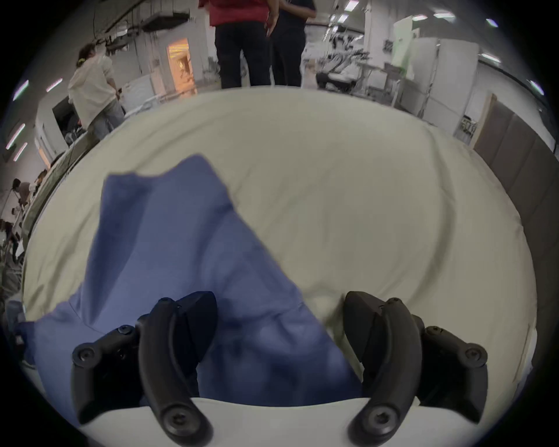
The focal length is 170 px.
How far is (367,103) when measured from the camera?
369mm
